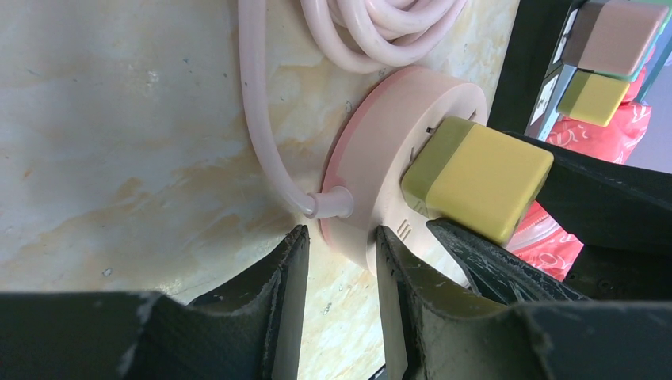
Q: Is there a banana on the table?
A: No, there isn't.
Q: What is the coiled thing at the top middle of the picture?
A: A pale pink cord
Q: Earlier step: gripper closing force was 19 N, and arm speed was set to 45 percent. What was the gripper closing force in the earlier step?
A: The gripper closing force was 19 N.
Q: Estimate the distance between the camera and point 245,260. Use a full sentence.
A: The distance from the camera to point 245,260 is 13.6 cm.
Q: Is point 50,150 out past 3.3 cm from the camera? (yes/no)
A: Yes
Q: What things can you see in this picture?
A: A round pink power strip with its cord, a yellow and olive block, black gripper fingers, and a black container next to some coloured blocks and shiny red plastic.
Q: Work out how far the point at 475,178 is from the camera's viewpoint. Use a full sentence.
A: The point at 475,178 is at a depth of 12.9 cm.
